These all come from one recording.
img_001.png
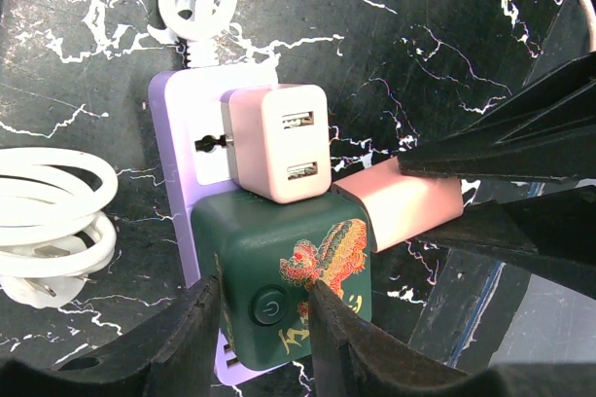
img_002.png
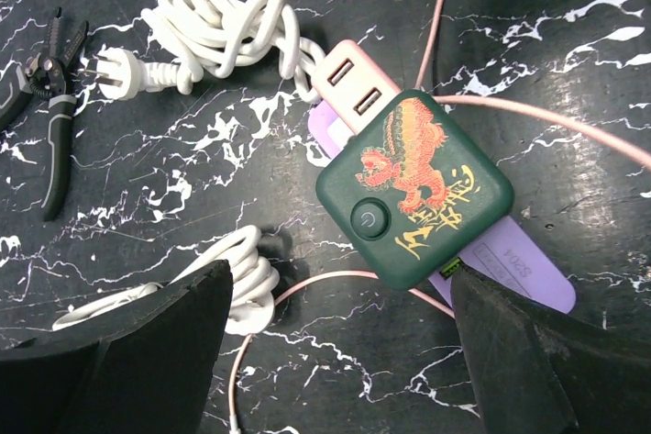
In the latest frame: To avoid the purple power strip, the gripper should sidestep left.
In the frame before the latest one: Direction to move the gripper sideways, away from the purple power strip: right.
